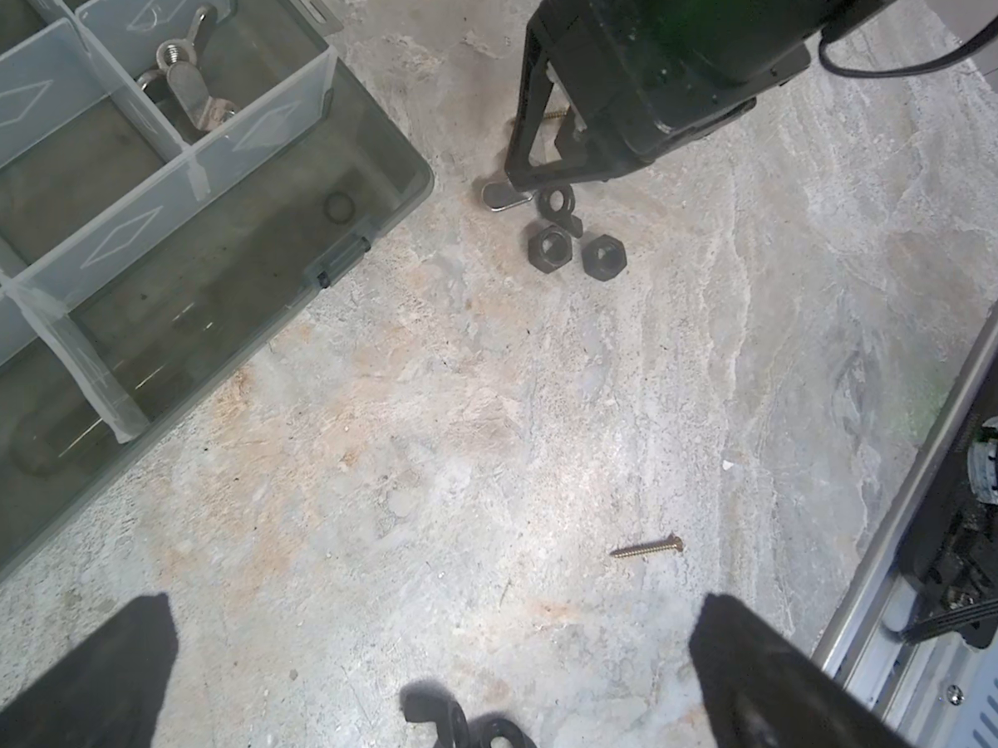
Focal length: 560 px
Would the fingertips undershoot the level of the thin screw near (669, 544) were the gripper moved 30 cm forward along its axis?
[A] Yes
[B] No
[B] No
Should the gripper move to the right or to the left in order to line up with the thin screw?
[A] right
[B] left
[A] right
